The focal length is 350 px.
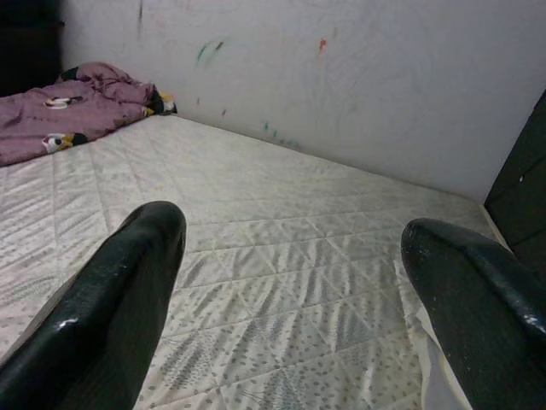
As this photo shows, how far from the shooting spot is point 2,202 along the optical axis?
29.18 inches

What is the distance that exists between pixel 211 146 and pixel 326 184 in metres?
0.426

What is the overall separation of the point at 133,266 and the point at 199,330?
524mm

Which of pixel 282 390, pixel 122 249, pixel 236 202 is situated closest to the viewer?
pixel 122 249

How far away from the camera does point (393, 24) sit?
1103mm

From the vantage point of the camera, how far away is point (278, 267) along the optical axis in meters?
0.716

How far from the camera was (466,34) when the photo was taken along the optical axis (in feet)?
3.442

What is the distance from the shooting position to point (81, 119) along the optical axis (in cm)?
113.3

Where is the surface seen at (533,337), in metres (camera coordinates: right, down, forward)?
(0.042, 0.022, 0.056)

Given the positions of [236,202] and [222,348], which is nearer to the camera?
[222,348]

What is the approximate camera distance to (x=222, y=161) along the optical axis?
3.690 feet

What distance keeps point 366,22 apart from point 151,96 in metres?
0.838

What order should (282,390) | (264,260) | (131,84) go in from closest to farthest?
(282,390)
(264,260)
(131,84)

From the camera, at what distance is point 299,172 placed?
3.799 feet

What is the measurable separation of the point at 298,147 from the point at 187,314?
36.18 inches

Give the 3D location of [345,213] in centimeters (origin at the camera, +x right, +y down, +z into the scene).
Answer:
(19.7, 2.7, 97.7)

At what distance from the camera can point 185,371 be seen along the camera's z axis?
482mm

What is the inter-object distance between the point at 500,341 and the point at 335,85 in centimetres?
126.4

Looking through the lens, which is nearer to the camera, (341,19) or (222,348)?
(222,348)

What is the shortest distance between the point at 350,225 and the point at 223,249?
1.208 ft

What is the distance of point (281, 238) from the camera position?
31.88 inches

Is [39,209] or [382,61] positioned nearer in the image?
[39,209]

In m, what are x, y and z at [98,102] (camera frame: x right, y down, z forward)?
(-0.662, -0.376, 1.289)
